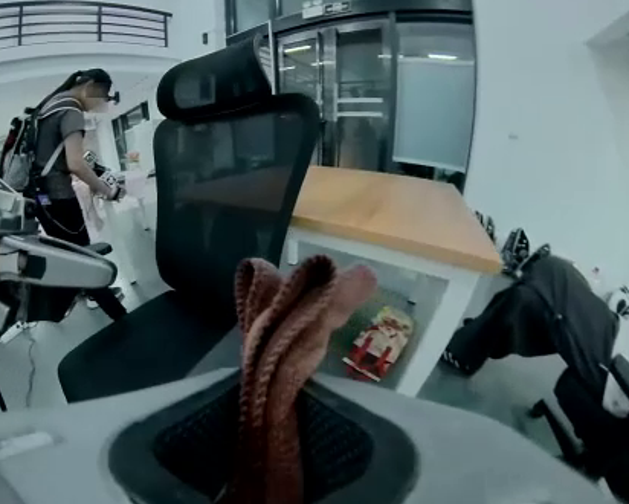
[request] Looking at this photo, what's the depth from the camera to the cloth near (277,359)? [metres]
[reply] 0.08 m
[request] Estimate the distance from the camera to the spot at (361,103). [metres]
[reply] 2.58 m
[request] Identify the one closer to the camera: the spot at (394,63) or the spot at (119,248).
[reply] The spot at (119,248)
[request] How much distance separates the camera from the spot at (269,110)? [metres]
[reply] 0.42 m
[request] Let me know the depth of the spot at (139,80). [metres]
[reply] 2.83 m
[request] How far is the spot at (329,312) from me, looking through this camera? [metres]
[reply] 0.09 m
